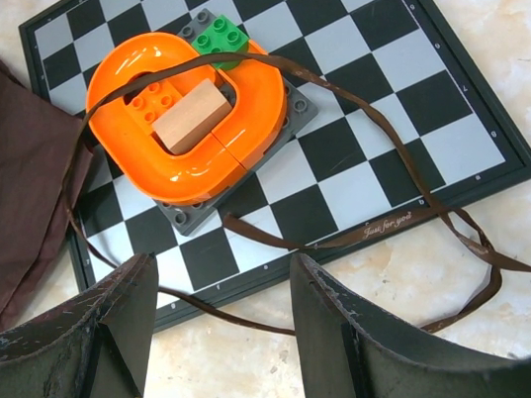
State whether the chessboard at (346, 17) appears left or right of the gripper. Right
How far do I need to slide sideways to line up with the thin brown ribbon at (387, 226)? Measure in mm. Right 99 mm
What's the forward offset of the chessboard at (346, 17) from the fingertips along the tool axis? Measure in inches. 8.7 in
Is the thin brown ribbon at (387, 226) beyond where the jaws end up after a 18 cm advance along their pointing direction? No
